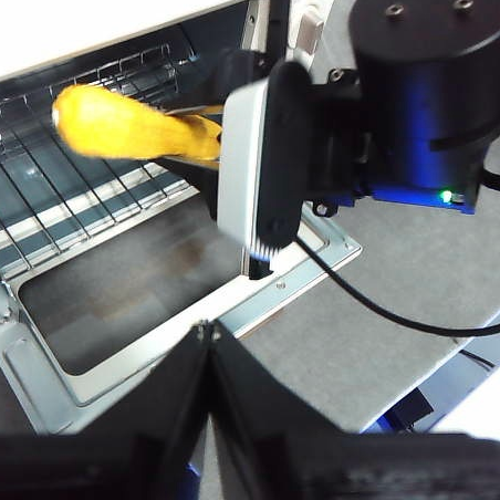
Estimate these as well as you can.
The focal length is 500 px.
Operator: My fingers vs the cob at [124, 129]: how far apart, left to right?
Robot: 3.8 cm left
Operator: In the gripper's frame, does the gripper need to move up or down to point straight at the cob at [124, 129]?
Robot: up
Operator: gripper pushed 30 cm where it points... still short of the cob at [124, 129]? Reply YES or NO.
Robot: NO
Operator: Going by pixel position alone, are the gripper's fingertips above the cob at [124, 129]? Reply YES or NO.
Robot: NO
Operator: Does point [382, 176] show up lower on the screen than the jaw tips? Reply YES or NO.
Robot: NO
